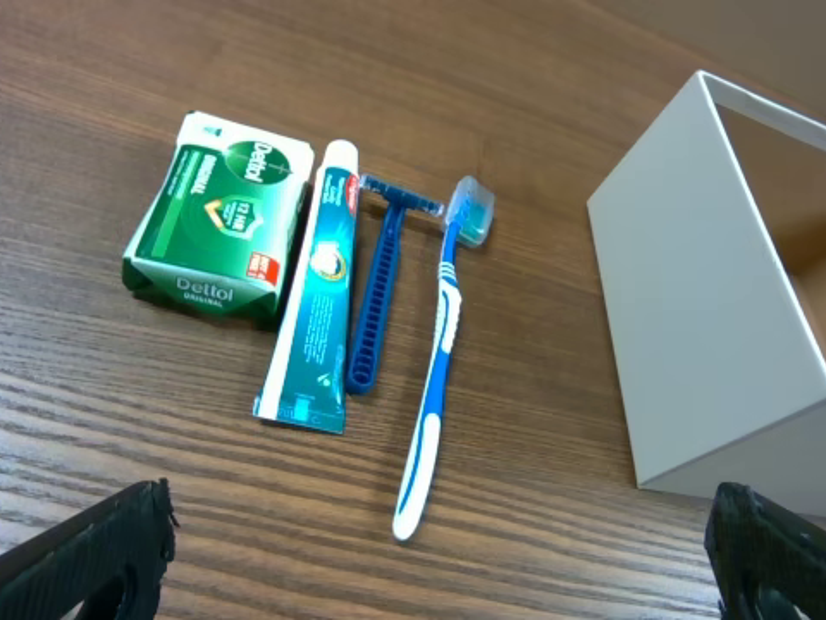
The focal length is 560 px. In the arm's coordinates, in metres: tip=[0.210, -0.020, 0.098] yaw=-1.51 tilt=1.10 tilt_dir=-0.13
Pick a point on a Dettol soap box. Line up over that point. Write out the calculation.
Dettol soap box: pixel (207, 252)
Spot straight below the gripper: (313, 599)
Error right in the picture: about -0.060 m
Error up in the picture: about 0.109 m
Picture right, in the arm's axes = (cos(yaw), sin(yaw)) = (cos(-1.51), sin(-1.51)) = (0.061, -0.998)
Picture up, in the arm's axes = (-sin(yaw), cos(yaw)) = (0.998, 0.061)
Move = error right * picture right + error up * picture up = -0.060 * (0.061, -0.998) + 0.109 * (0.998, 0.061) = (0.105, 0.067) m
New position = tip + move = (0.210, -0.020) + (0.105, 0.067) = (0.315, 0.047) m
Length of the move = sqrt(0.105^2 + 0.067^2) = 0.125 m
Lined up to begin with (within 0.02 m)? 0.125 >= 0.02, so no
